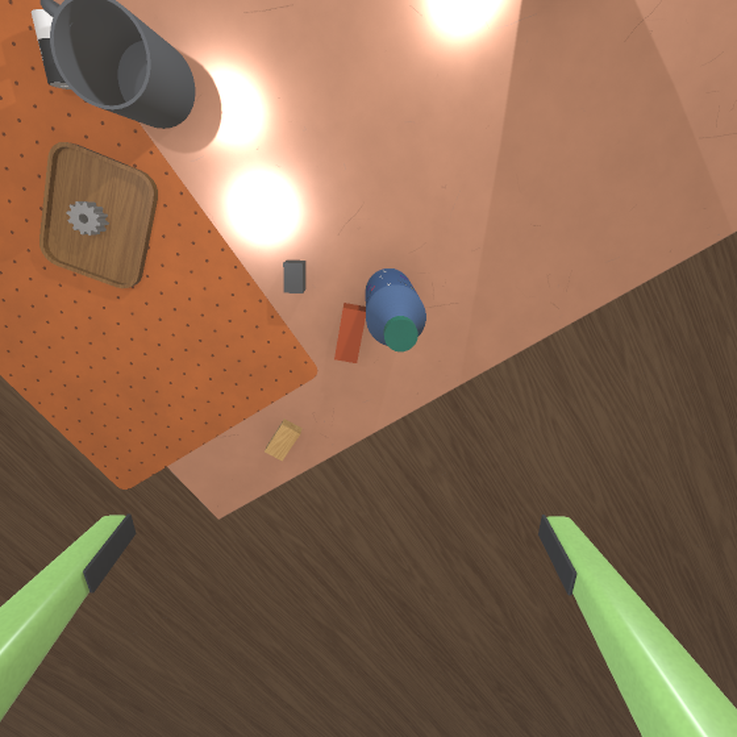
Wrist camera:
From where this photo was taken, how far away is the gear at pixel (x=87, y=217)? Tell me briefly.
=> 19.9 in from the camera.
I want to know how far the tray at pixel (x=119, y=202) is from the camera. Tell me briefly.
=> Somewhere near 19.8 in.
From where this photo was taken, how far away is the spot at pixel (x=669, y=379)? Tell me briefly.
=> 61.8 in from the camera.
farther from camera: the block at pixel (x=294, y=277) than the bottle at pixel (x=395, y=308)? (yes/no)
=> yes
